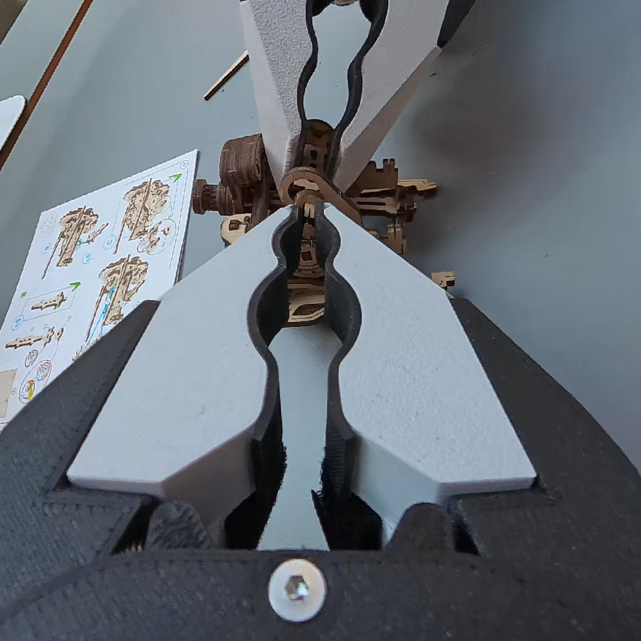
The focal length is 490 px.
**Question:** Distance of pixel column 328, row 147 from the lens in cm? Answer in JSON.
**Answer:** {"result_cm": 16.1}

**Question:** So how far is pixel column 19, row 545 from pixel column 630, row 434 in cm? Answer in JSON.
**Answer:** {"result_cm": 14.4}

**Question:** From this vantage point, how far off is pixel column 19, row 545 in cm? Answer in JSON.
**Answer:** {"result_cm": 6.2}

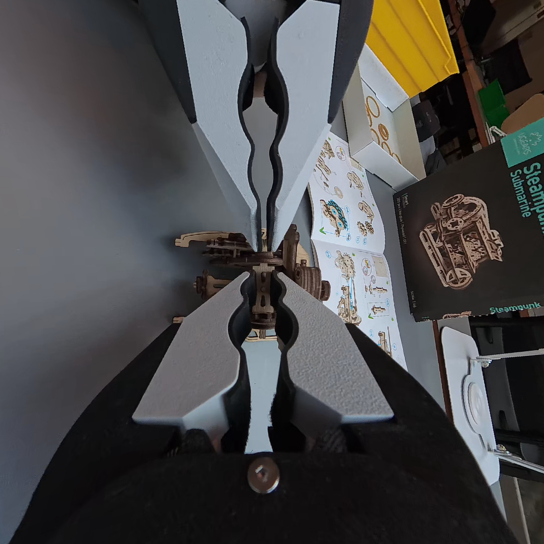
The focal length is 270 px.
**Question:** Distance of pixel column 476, row 471 from the lens in cm? Answer in JSON.
**Answer:** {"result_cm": 5.2}

**Question:** So how far is pixel column 271, row 434 from pixel column 15, row 278 in cm? Answer in JSON.
**Answer:** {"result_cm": 17.0}

**Question:** From this vantage point, how far off is pixel column 425, row 476 in cm? Answer in JSON.
**Answer:** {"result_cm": 5.1}

